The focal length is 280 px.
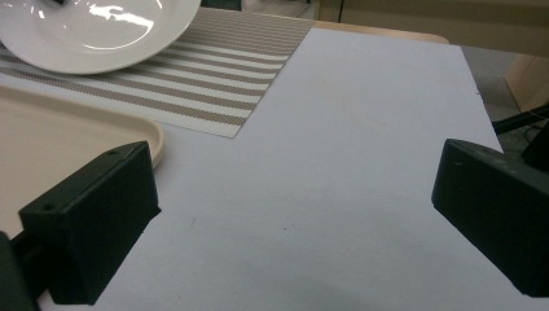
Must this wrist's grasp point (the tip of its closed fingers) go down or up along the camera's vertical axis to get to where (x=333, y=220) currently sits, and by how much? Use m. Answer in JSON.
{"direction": "down", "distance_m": 0.030}

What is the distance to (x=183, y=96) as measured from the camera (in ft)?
0.826

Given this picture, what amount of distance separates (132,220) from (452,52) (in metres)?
0.387

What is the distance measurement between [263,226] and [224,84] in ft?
0.527

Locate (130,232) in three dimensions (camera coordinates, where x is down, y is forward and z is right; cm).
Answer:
(2.0, 7.3, -3.8)

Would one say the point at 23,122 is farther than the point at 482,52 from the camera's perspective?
No

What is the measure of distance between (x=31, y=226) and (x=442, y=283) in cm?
15.4

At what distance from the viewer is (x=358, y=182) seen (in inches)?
7.01

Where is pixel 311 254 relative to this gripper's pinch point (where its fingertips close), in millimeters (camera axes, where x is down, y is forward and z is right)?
(44, 29, 10)

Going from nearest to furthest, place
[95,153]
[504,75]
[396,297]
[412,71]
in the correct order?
1. [396,297]
2. [95,153]
3. [412,71]
4. [504,75]

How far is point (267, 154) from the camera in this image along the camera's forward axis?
0.197 m

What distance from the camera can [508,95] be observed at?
164.1 cm

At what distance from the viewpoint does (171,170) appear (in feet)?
0.610

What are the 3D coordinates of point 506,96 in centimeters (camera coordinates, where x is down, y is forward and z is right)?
(-34.3, 163.3, 136.2)

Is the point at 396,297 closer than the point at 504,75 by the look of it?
Yes

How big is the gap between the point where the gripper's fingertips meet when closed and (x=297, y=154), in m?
0.085

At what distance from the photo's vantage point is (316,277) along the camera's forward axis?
133mm

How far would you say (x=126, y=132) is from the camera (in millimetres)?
205

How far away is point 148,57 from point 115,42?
0.215 ft

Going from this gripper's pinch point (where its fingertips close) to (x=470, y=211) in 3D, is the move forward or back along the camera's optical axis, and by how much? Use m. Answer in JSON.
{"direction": "back", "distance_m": 0.038}

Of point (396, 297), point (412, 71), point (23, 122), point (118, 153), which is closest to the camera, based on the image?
point (118, 153)

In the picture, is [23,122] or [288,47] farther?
[288,47]

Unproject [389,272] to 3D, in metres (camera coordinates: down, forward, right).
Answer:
(0.056, 0.134, 0.055)

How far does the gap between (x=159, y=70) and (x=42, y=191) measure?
16.6 centimetres

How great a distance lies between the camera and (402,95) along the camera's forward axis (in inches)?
10.15

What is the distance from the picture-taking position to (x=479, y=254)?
141 mm

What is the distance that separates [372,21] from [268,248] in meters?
1.469
